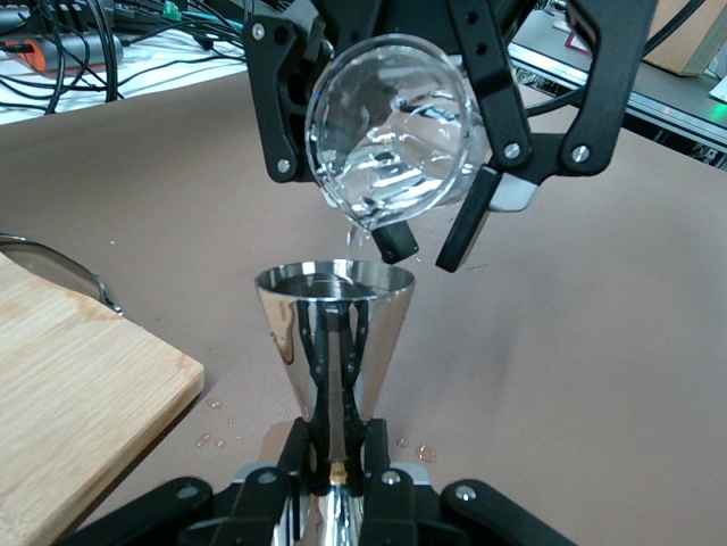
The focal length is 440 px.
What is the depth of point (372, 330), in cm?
11.4
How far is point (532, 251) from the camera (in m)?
0.44
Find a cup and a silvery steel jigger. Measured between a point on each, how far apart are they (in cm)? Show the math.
Cup: at (392, 142), depth ≈ 16.3 cm
Silvery steel jigger: at (336, 330), depth ≈ 11.1 cm
Gap in the image plane ≈ 6.5 cm
Depth gap = 16.3 - 11.1 = 5.2 cm
Straight-line distance = √(gap in the image plane² + depth gap²) = √(6.5² + 5.2²) = 8.3 cm
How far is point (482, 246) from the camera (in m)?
0.42
